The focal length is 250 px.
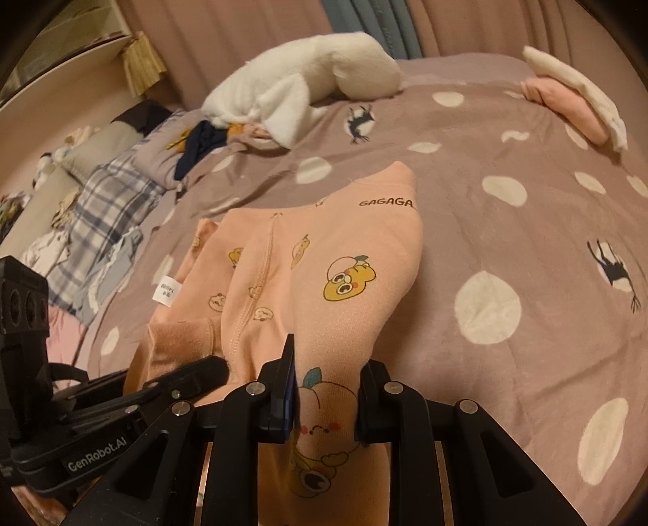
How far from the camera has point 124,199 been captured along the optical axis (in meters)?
0.621

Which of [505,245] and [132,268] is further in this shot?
[132,268]

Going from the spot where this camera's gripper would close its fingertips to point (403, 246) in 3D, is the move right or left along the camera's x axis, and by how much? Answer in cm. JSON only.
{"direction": "right", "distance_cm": 3.6}

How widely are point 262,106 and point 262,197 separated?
0.248 m

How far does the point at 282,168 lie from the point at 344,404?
0.451m

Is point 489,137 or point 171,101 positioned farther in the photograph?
point 171,101

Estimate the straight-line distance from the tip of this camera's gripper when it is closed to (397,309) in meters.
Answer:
0.104

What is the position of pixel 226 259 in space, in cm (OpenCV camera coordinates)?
(-7.2, -1.4, 17.6)

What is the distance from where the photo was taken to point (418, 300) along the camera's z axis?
0.208 m

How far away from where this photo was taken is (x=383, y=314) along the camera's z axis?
95 millimetres

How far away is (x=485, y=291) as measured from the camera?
190 millimetres

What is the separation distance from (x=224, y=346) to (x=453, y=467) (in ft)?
0.437

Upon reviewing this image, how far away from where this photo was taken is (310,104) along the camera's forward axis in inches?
18.65

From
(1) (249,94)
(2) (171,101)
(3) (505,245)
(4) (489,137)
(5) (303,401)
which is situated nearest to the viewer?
(5) (303,401)

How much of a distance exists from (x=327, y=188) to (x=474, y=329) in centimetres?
29.6

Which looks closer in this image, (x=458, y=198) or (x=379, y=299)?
(x=379, y=299)

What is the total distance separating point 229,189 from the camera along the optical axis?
0.506 meters

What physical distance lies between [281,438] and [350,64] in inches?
22.06

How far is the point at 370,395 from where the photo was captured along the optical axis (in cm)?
7.6

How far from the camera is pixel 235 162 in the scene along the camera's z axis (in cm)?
52.4

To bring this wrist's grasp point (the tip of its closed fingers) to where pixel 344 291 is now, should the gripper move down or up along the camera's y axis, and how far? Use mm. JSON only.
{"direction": "up", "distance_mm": 31}

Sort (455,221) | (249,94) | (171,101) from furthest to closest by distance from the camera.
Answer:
(171,101) → (249,94) → (455,221)

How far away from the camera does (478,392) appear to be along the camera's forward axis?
0.143 metres

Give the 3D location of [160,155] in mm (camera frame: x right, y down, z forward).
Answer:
(-597, -454, 695)

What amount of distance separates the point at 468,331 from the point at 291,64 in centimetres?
58.7

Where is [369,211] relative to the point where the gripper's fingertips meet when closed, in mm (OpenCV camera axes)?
(24, -73, 2)

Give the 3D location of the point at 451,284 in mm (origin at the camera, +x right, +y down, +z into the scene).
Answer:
(116, 5, 206)
